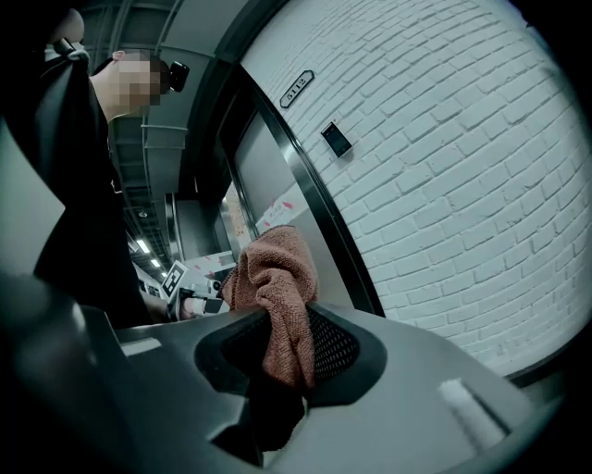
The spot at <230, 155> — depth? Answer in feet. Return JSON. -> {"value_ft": 4.8}
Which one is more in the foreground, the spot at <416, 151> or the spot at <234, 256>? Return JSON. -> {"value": "spot at <416, 151>"}
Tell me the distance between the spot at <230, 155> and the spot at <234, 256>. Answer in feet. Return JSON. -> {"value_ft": 4.4}
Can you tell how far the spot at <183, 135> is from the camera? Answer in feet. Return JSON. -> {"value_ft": 4.2}
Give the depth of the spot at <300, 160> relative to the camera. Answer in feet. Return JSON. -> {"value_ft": 1.9}
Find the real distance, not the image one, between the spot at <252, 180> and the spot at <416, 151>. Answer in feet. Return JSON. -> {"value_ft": 4.2}
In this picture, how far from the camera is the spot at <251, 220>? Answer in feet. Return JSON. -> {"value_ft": 4.4}
